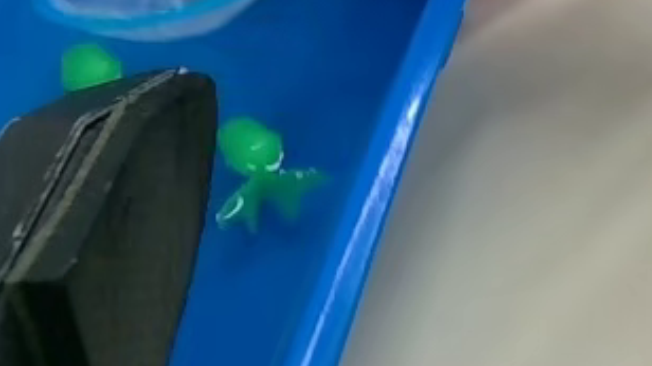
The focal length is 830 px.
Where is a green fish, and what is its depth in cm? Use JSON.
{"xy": [250, 147], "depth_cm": 24.8}
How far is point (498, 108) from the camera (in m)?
0.32
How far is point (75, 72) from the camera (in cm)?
25.7
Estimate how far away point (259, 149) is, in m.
0.25
